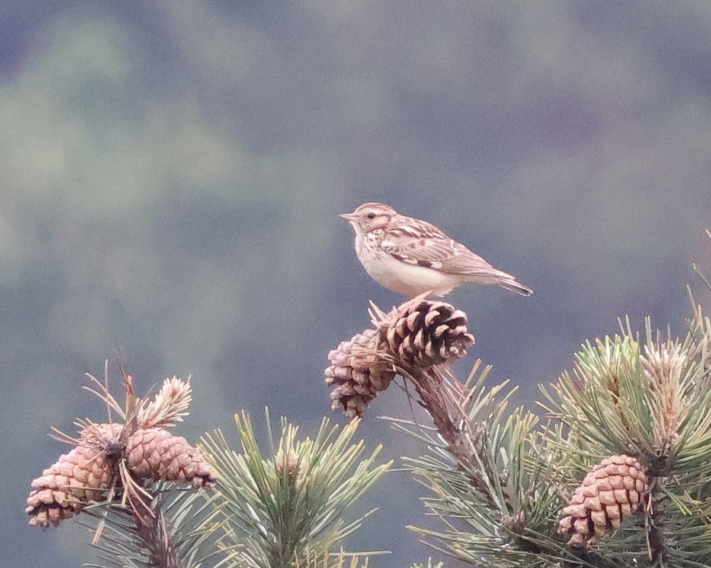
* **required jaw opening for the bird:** 5.3 cm
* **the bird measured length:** 15.0 cm
